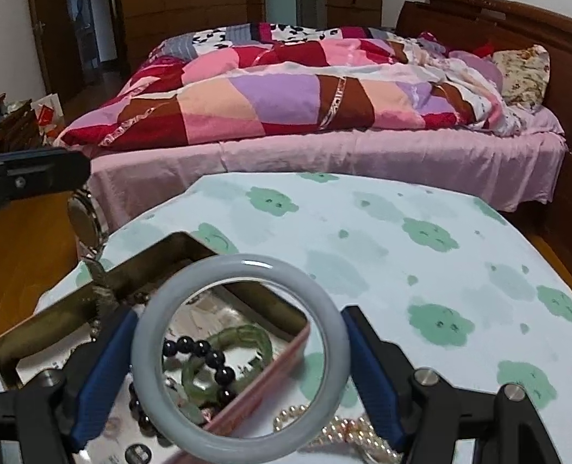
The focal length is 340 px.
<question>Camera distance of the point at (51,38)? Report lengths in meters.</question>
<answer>Its depth is about 2.325 m.</answer>
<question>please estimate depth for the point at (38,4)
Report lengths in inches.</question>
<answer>75.6 in from the camera.</answer>
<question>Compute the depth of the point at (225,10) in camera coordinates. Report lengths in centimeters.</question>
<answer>Depth: 261.3 cm.</answer>
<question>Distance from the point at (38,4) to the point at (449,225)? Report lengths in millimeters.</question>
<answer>The distance is about 3614 mm.</answer>
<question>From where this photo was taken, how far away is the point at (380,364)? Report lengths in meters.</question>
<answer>0.084 m from the camera.</answer>
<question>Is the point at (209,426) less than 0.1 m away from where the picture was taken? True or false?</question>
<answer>false</answer>
